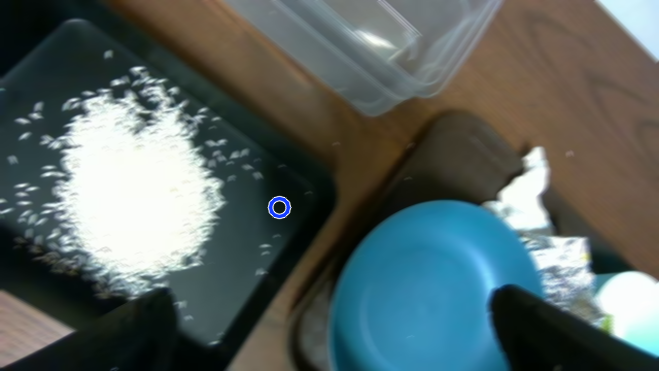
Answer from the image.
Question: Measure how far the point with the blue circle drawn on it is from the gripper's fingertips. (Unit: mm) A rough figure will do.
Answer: 200 mm

